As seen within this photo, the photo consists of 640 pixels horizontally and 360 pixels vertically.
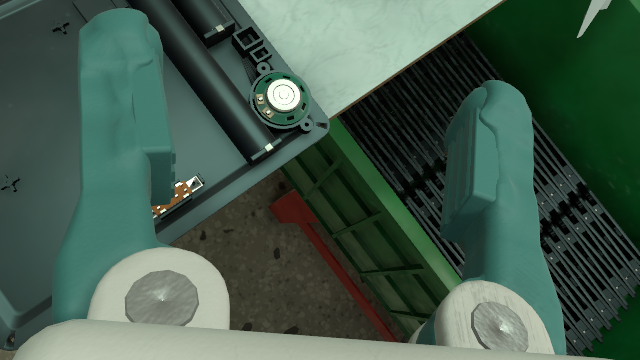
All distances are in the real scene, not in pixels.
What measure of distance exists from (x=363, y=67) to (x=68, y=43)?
0.123 meters

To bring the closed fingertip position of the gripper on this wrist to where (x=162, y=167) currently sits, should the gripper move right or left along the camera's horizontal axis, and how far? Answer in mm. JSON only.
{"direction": "left", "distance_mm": 27}

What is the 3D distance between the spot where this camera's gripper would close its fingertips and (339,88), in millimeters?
97

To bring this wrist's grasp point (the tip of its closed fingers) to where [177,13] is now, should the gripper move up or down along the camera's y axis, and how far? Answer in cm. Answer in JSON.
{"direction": "up", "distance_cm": 4.3}

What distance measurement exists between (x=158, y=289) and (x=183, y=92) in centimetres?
14.6

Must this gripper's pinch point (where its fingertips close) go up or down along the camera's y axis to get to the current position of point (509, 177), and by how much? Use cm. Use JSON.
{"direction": "down", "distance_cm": 2.4}

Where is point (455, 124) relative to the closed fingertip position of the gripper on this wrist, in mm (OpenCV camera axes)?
(35, 10, 2)

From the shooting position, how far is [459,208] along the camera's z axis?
0.100 m

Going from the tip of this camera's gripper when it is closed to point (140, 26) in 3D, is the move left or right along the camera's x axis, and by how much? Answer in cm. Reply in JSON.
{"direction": "left", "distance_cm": 3.6}

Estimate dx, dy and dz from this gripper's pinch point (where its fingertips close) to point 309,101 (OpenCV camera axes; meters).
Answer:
(-0.004, -0.009, 0.082)

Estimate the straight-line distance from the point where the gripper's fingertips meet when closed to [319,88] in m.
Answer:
0.095

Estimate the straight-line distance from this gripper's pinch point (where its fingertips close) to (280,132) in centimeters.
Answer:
8.3

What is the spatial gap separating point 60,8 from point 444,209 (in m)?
0.175

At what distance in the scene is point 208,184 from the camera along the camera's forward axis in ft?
0.626

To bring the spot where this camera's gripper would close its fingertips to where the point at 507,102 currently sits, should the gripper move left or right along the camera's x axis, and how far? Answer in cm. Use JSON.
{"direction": "right", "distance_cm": 4.4}

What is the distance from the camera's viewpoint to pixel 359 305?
0.870 meters

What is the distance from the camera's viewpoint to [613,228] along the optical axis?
676 millimetres

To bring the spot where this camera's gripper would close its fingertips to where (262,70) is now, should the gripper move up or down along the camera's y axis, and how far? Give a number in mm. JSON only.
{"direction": "up", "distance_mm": 21}

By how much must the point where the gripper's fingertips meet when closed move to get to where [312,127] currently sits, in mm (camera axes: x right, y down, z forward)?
(-2, 3, 79)

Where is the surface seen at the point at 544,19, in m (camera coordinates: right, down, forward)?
(0.301, -0.215, 0.649)
